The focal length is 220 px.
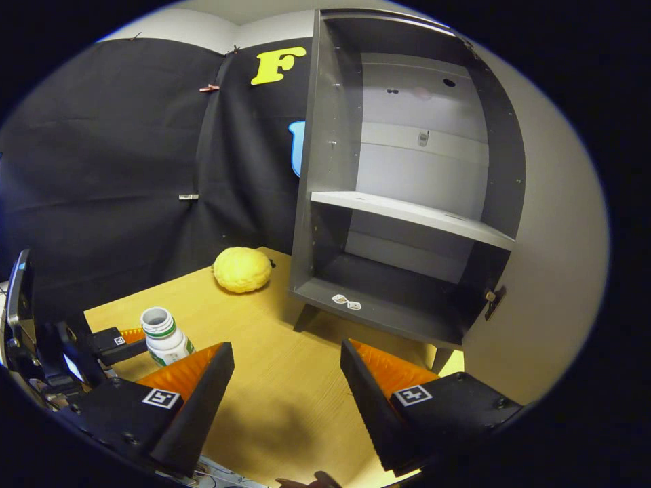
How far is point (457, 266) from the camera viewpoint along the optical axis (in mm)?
490

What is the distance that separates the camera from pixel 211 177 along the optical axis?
0.87 metres

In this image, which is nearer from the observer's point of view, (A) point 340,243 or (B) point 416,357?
(B) point 416,357

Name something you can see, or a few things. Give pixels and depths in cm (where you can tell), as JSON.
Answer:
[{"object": "wooden counter", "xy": [270, 407], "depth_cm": 24.7}, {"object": "grey cabinet", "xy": [399, 203]}]

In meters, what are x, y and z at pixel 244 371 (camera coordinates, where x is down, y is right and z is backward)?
(0.264, -0.136, -0.311)

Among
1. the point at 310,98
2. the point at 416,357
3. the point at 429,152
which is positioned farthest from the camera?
the point at 429,152

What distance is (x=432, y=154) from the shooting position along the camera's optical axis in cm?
46.6

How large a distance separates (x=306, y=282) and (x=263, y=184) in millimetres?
578

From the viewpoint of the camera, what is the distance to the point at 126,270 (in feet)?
2.12

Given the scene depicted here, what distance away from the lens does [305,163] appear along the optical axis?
1.040ft

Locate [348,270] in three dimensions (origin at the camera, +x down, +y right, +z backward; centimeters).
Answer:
(6.8, 5.4, -49.7)

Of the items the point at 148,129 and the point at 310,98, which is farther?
the point at 148,129

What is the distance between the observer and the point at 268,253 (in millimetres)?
819

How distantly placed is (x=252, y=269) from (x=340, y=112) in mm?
471

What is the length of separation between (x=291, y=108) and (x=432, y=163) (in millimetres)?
612

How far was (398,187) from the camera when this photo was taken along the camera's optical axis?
0.52 metres

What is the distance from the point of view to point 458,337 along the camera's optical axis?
0.30 metres

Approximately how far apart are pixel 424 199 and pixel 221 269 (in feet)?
1.85
